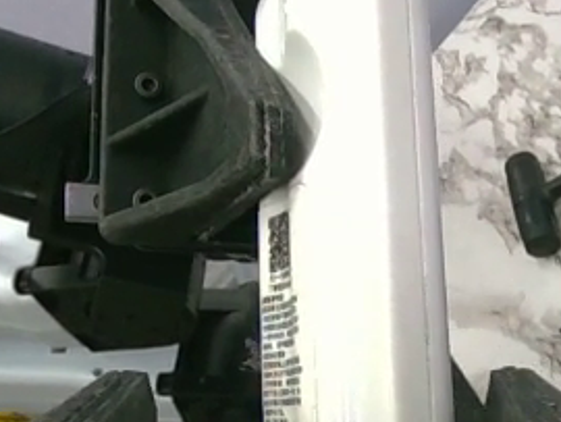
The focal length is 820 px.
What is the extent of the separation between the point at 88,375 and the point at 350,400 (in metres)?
0.336

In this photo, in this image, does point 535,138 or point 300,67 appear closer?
point 300,67

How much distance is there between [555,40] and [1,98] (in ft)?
1.327

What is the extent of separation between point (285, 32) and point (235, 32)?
19 millimetres

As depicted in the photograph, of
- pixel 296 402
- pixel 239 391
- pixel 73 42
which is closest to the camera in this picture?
pixel 296 402

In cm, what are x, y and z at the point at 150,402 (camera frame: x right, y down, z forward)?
(-2.4, 3.6, 15.5)

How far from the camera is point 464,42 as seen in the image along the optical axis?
648mm

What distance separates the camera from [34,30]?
2.103 ft

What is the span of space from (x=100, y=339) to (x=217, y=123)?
22.6cm

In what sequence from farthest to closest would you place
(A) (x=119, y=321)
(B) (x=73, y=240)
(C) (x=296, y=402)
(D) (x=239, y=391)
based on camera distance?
(D) (x=239, y=391), (A) (x=119, y=321), (B) (x=73, y=240), (C) (x=296, y=402)

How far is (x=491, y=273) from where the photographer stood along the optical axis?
1.655ft

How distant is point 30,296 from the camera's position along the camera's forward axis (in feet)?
1.194

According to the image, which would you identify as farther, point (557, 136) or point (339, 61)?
point (557, 136)

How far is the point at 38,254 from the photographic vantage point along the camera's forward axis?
36.4 cm

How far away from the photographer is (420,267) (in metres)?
0.130

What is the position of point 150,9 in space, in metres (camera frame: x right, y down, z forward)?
(-0.033, -0.051, 0.217)

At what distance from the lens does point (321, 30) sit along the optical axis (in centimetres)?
14.7

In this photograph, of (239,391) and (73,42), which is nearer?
(239,391)

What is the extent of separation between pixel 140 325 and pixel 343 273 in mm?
246

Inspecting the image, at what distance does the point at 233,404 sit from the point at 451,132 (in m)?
0.286

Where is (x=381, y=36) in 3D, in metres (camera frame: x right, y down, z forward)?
(0.017, -0.029, 0.139)

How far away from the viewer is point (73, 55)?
1.013ft

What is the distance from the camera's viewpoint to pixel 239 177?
152mm
